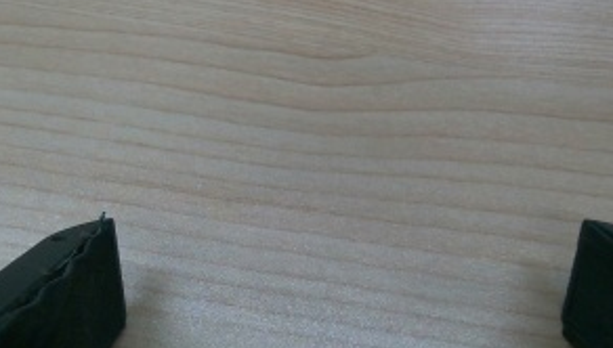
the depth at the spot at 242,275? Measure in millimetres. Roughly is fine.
98 mm
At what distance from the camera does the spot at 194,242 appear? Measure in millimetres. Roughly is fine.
102 mm
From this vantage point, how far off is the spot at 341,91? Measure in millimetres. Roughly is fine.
125 mm
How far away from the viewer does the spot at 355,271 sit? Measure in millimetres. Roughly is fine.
99 mm
